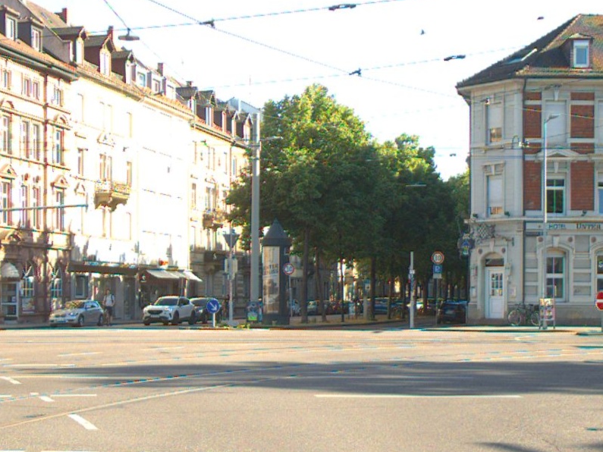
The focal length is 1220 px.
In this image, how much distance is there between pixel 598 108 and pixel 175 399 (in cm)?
4657

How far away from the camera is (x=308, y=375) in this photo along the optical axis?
2012 cm

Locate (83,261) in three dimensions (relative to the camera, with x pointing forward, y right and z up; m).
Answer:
(77.73, -13.87, -2.12)

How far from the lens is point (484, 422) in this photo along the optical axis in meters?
13.9

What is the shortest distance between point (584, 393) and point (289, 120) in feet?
172

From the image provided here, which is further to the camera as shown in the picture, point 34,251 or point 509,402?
point 34,251

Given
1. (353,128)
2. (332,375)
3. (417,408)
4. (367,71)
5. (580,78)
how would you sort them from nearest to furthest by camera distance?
(417,408) → (332,375) → (367,71) → (580,78) → (353,128)

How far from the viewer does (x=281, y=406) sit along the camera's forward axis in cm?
1501

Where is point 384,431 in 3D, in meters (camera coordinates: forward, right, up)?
(12.88, 0.88, -2.06)

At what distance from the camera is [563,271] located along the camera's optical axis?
2305 inches

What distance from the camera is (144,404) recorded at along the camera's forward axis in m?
14.9

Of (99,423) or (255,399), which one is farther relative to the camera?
(255,399)

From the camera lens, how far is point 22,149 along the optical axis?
2782 inches

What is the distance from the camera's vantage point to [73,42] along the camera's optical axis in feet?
255

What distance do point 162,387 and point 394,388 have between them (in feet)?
11.2

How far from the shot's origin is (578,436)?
41.4 feet

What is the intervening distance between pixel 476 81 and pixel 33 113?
2702 centimetres

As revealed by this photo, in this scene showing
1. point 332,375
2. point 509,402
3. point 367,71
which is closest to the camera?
point 509,402

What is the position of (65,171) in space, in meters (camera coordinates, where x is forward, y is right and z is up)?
(75.49, -14.57, 3.22)

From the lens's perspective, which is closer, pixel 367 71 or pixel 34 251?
pixel 367 71

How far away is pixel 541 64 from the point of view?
59.2 m

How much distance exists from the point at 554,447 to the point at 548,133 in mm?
48312

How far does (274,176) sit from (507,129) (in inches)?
580
